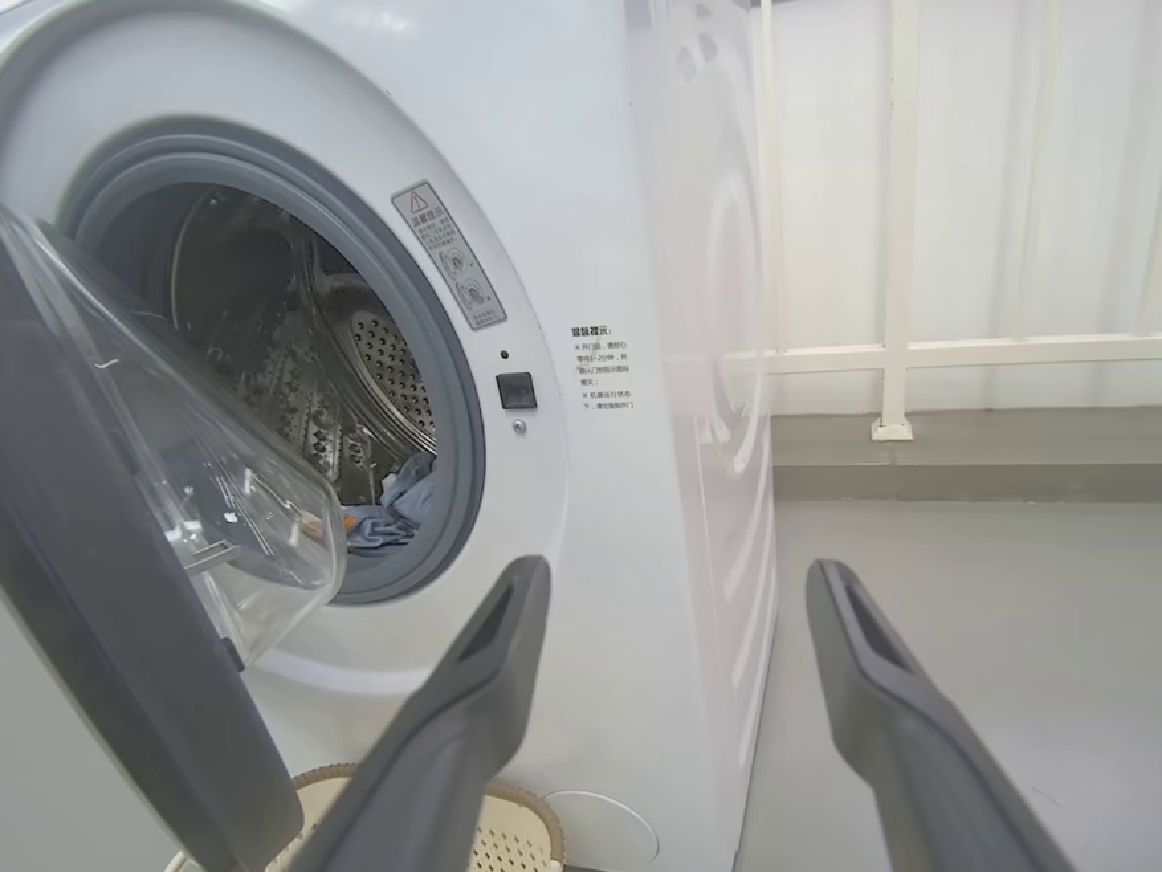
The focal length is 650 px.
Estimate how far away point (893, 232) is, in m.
0.987
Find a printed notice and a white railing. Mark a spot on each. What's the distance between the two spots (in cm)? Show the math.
Printed notice: pixel (415, 202), depth ≈ 34.1 cm
White railing: pixel (892, 357), depth ≈ 105.7 cm
Difference across the image ≈ 53.0 cm
Depth difference = 105.7 − 34.1 = 71.6 cm
Total distance = √(difference across the image² + depth difference²) = √(53.0² + 71.6²) = 89.1 cm
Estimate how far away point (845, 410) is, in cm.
121.0
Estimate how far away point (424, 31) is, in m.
0.288
